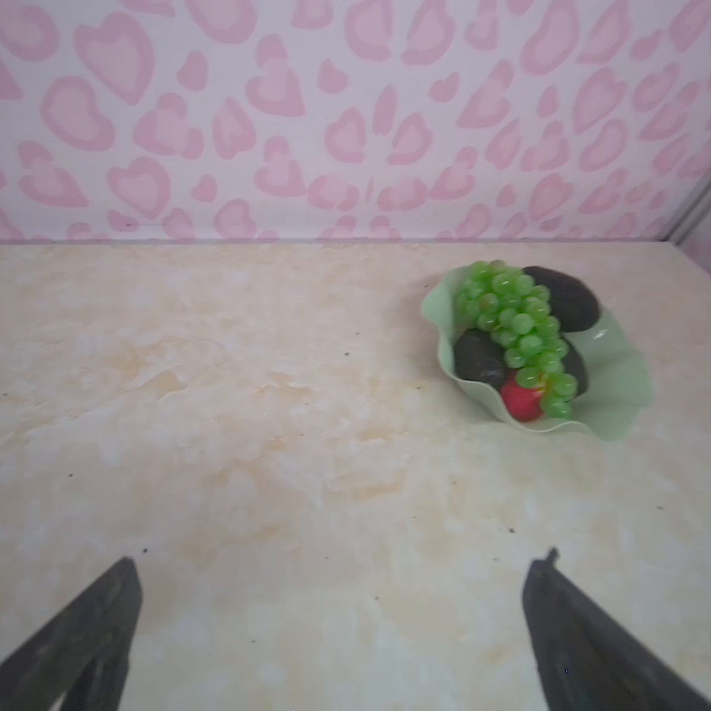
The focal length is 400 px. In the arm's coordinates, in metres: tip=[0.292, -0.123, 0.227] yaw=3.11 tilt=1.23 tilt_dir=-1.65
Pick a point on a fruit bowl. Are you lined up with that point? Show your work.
Fruit bowl: pixel (605, 410)
Spot straight below the gripper: (280, 694)
Error right in the picture ≈ 0.302 m
Error up in the picture ≈ 0.204 m
Picture right, in the arm's axes = (cos(yaw), sin(yaw)) = (cos(3.11), sin(3.11)) = (-1.000, 0.032)
Picture up, in the arm's axes = (-sin(yaw), cos(yaw)) = (-0.032, -1.000)
Move = error right * picture right + error up * picture up = 0.302 * (-1.000, 0.032) + 0.204 * (-0.032, -1.000) = (-0.309, -0.194) m
Goal = tip + move = (0.292, -0.123) + (-0.309, -0.194) = (-0.017, -0.317) m
Distance to move = sqrt((-0.309)^2 + (-0.194)^2) = 0.365 m
Lined up (within 0.02 m)? 0.365 >= 0.02, so no
